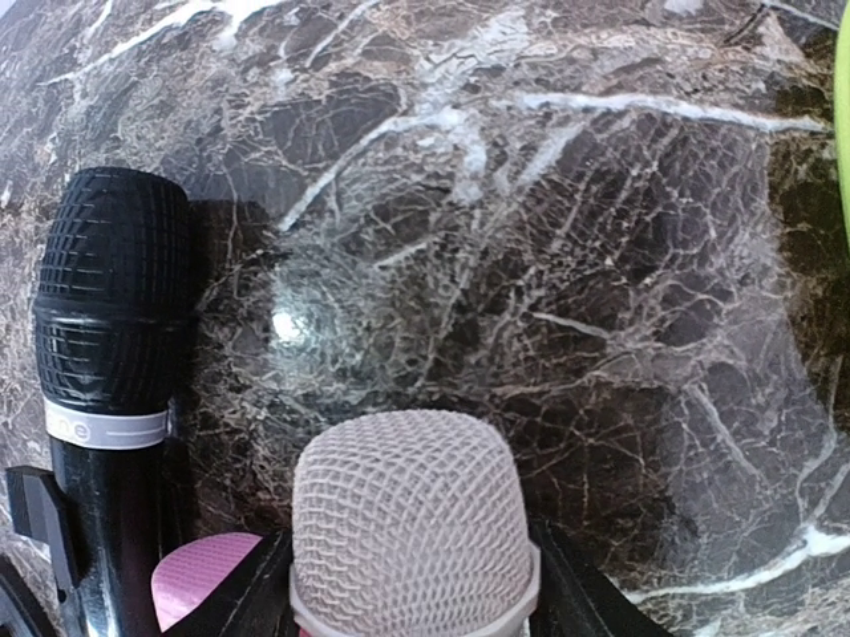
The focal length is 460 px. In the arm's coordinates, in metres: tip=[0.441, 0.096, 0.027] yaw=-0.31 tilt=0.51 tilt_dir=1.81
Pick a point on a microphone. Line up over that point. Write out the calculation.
Microphone: pixel (412, 544)
Going straight down, the gripper lands at: (414, 550)
Offset right in the image: about 0.007 m
Offset up in the image: about 0.016 m
Image right, in the arm's axes = (cos(yaw), sin(yaw)) = (cos(-0.31), sin(-0.31)) = (0.952, -0.305)
Image up, in the arm's axes = (-sin(yaw), cos(yaw)) = (0.305, 0.952)
Move = offset right * image right + offset up * image up = 0.007 * (0.952, -0.305) + 0.016 * (0.305, 0.952) = (0.012, 0.013) m
Target = tip + move = (0.441, 0.096) + (0.012, 0.013) = (0.453, 0.109) m
Length of the move = sqrt(0.012^2 + 0.013^2) = 0.018 m
Lined up already (within 0.02 m)? 0.018 < 0.02, so yes
